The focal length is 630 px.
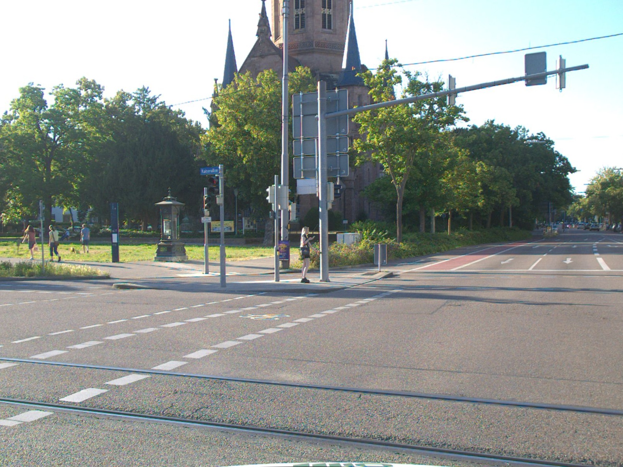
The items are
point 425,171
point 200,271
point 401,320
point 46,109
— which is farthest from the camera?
point 46,109

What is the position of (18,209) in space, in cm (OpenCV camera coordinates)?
(-3521, -268, 7558)

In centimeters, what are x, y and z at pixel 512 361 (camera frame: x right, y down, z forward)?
(236, 143, 738)

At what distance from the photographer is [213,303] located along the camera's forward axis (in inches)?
566

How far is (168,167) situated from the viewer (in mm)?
62722

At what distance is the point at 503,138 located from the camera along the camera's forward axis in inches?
2798

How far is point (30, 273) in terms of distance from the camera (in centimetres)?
2380

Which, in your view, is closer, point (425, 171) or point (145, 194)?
point (425, 171)

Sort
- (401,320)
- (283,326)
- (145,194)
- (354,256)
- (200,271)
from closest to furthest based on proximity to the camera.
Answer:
(283,326), (401,320), (200,271), (354,256), (145,194)

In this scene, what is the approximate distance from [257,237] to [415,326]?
2030 inches

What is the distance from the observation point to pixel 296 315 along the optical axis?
11838 mm

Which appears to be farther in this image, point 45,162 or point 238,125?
point 45,162

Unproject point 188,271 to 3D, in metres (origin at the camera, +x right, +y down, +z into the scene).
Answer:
(-5.45, 1.59, 27.78)

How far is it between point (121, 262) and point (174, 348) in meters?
23.7

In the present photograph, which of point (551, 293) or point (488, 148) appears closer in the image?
point (551, 293)

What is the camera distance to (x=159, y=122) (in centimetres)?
6793

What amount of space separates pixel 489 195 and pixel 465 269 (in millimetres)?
42215

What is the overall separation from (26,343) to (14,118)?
7322 cm

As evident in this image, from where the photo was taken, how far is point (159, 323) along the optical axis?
35.8 feet

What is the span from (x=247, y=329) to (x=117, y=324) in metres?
2.46

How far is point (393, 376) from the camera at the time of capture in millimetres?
6718

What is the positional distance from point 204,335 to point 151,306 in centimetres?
473

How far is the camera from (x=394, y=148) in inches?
1796
